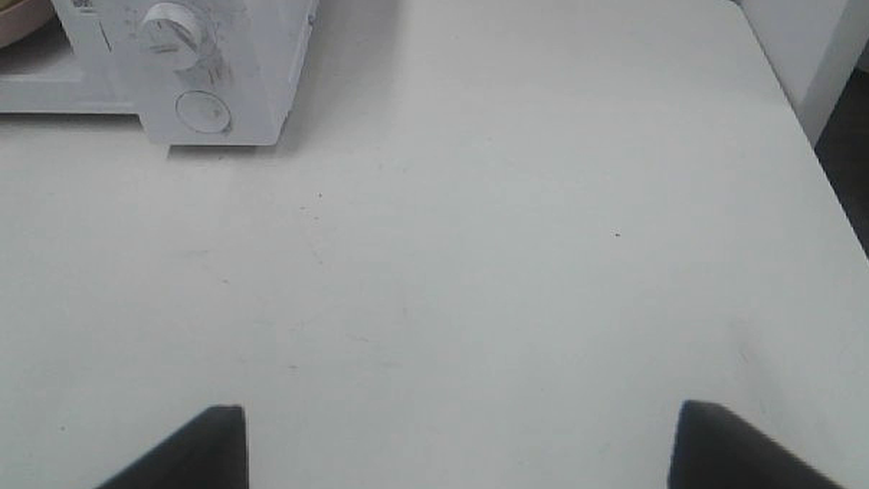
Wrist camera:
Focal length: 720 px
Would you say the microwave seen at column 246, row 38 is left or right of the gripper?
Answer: left
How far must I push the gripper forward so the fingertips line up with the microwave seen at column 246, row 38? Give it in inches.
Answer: 14.9 in
